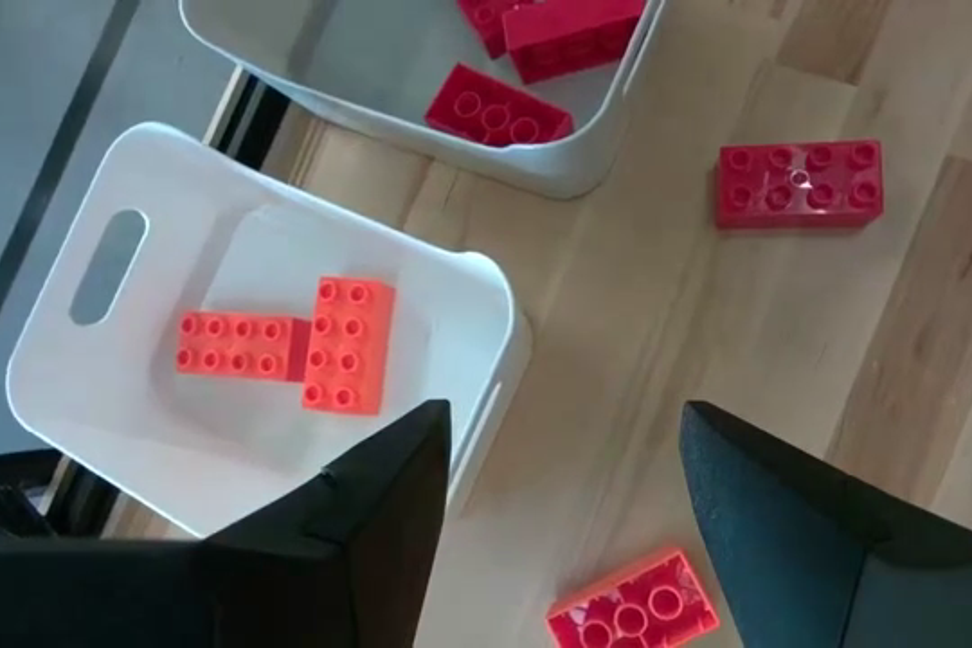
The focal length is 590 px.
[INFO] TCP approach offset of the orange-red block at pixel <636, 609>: 8.7 cm
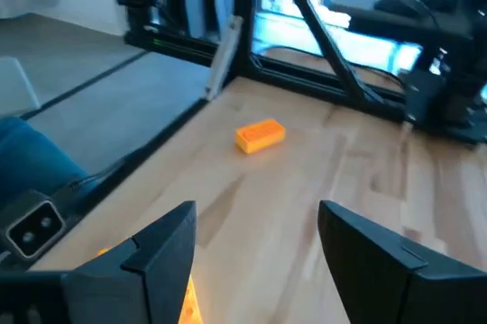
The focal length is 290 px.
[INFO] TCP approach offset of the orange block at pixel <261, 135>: 29.1 cm
